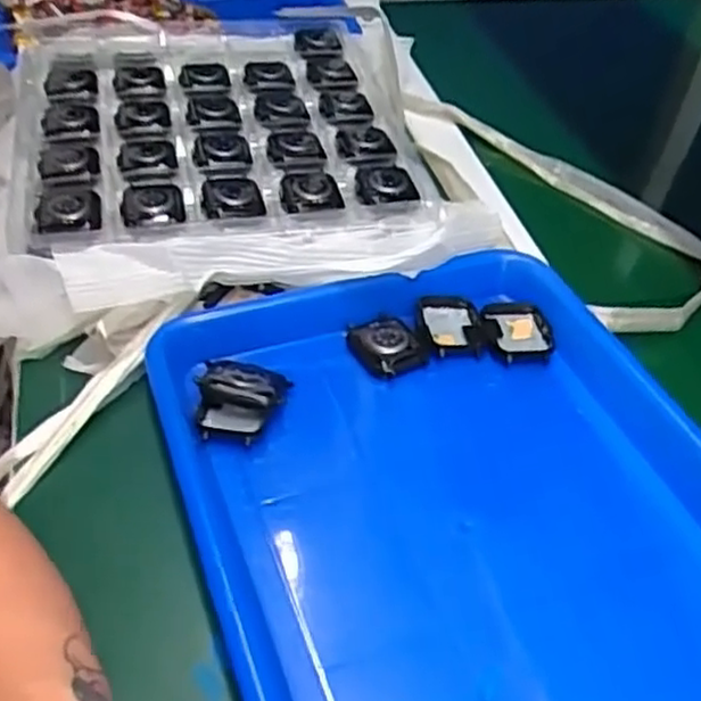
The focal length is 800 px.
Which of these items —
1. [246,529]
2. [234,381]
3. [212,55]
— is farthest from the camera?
[212,55]

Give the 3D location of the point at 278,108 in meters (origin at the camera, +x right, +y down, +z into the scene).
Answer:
(-0.053, -0.176, 0.586)

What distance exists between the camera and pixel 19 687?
0.827 ft

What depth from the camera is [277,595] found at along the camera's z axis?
359 mm

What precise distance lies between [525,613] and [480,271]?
0.216 meters

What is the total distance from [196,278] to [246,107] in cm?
20.5

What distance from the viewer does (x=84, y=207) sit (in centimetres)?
48.5

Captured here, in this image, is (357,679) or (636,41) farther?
(636,41)

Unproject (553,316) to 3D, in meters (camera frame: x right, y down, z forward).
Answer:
(0.121, -0.020, 0.479)

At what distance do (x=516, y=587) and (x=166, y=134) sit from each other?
379mm

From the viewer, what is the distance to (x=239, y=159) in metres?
0.537

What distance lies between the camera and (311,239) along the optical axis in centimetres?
48.3

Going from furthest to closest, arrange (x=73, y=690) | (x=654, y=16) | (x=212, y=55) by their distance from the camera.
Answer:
(x=654, y=16) → (x=212, y=55) → (x=73, y=690)

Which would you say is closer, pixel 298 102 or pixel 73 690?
pixel 73 690

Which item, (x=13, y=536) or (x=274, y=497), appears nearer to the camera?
(x=13, y=536)

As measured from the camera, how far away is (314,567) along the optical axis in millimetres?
380

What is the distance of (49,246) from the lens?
18.27 inches

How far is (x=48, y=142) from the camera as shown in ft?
1.780

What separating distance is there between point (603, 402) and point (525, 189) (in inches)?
9.91

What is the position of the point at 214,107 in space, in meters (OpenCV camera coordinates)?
(-0.099, -0.176, 0.581)

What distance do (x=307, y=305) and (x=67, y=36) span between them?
37.5 centimetres

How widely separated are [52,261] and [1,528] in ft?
0.623

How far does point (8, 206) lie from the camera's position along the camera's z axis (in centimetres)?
50.6
